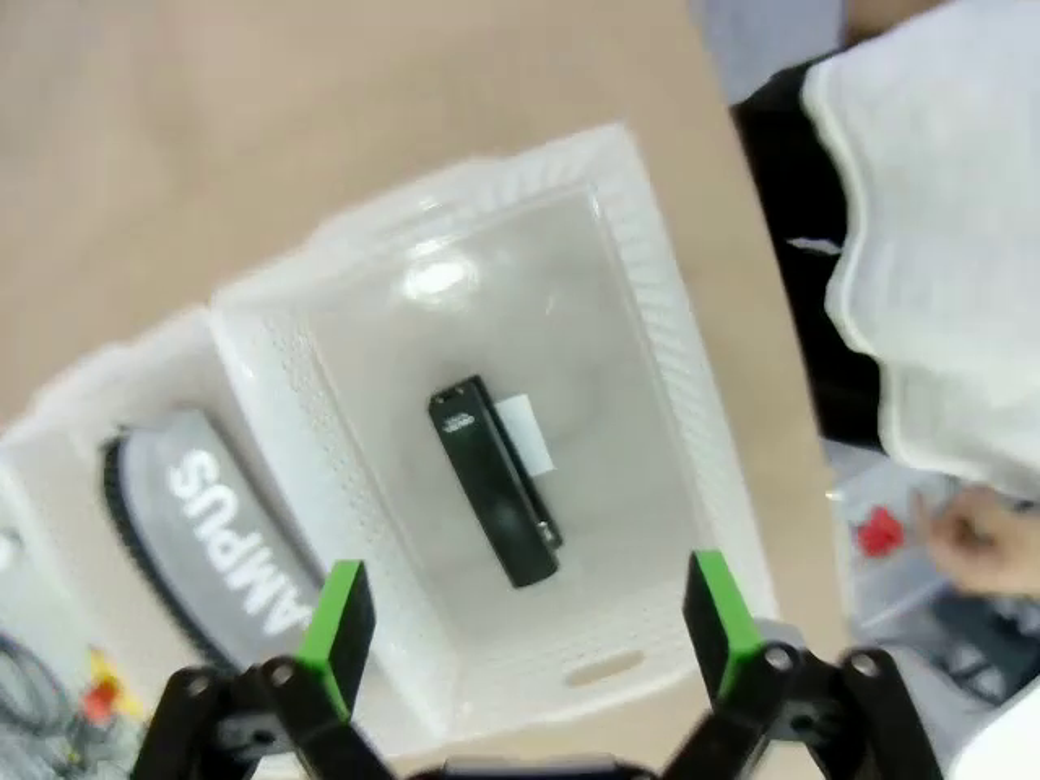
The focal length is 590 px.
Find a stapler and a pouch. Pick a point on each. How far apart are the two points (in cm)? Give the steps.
Stapler: pixel (491, 478), depth ≈ 31.4 cm
Pouch: pixel (213, 520), depth ≈ 31.5 cm
Difference across the image ≈ 17.2 cm
Depth difference = 31.5 - 31.4 = 0.1 cm
Total distance = sqrt(difference across the image^2 + depth difference^2) = sqrt(17.2^2 + 0.1^2) = 17.2 cm
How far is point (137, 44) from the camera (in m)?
0.280
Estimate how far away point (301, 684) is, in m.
0.091
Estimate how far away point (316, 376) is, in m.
0.332
